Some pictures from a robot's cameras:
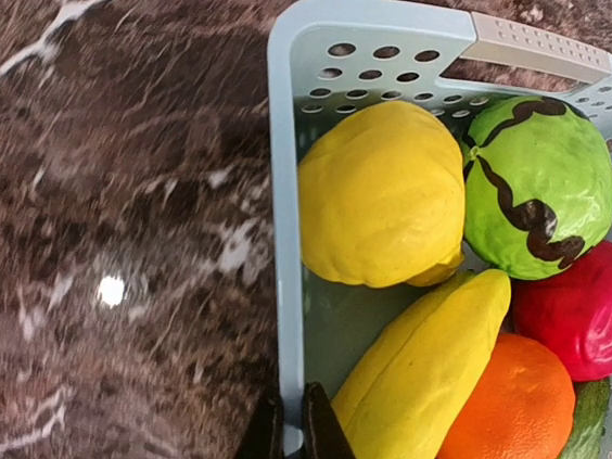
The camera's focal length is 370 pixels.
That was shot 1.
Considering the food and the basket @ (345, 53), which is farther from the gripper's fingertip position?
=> the basket
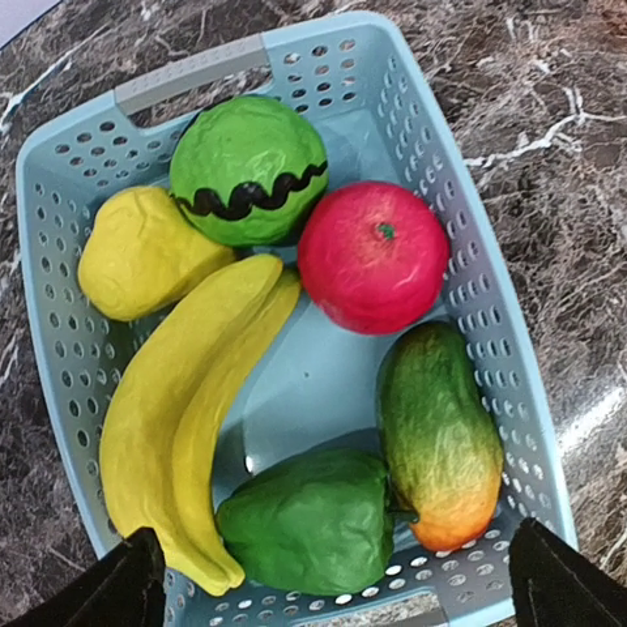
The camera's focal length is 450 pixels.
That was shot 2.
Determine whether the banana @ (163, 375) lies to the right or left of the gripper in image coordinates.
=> left
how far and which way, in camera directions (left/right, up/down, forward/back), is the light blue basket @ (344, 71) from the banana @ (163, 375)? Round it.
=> right by 8cm, then up by 16cm, then forward by 3cm
